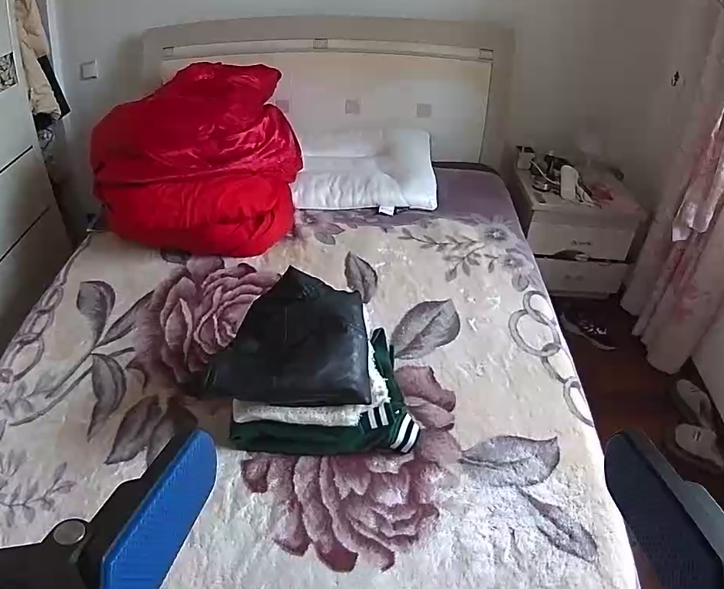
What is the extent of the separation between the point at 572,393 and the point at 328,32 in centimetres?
147.3

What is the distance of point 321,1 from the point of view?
1.536m

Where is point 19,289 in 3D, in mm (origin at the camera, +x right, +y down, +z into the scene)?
(-1125, -17, 1282)

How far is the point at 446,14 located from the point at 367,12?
0.955 ft

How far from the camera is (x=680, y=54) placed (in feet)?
4.891

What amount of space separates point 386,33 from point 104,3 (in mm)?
1201

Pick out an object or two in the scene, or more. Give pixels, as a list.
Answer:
- nightstand (578,226)

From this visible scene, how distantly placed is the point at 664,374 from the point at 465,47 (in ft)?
5.338

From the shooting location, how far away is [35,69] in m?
1.205

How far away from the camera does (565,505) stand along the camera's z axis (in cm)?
83.2

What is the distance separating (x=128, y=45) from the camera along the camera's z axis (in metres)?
1.643

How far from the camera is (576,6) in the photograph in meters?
1.453

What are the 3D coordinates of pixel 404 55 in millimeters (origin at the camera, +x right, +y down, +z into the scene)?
(145, -890, 1631)

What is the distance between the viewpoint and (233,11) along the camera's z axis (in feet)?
5.146

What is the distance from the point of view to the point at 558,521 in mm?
807
